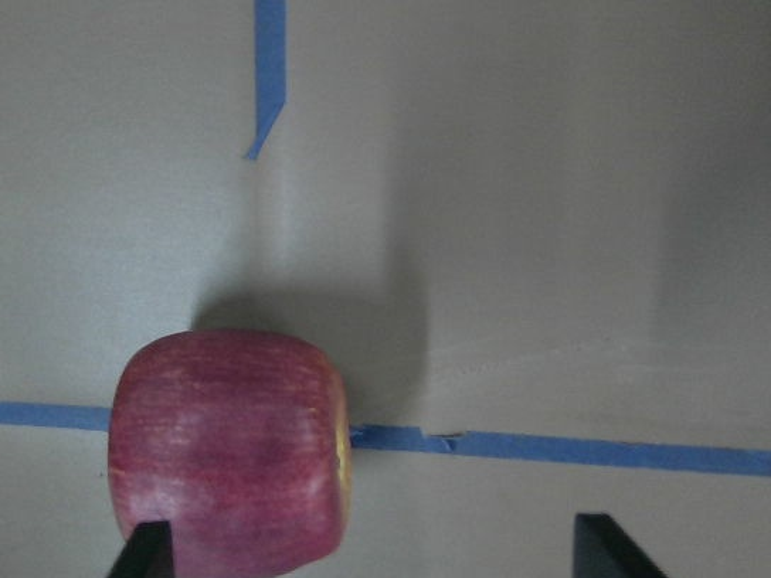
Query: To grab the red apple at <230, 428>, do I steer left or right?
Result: left
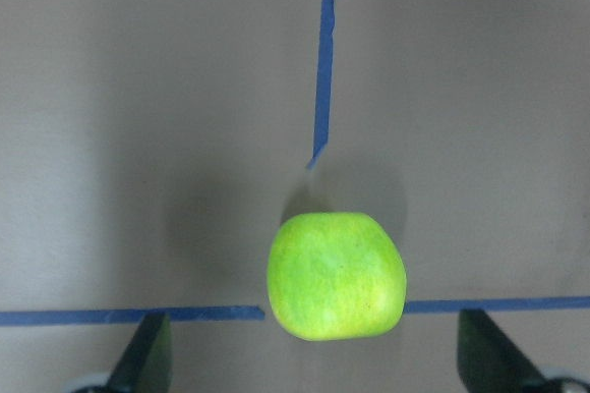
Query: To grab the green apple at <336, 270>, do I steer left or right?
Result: right
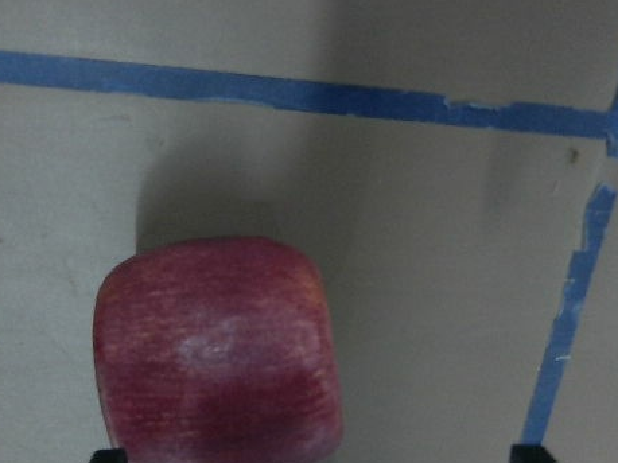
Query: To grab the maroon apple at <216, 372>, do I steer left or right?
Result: left
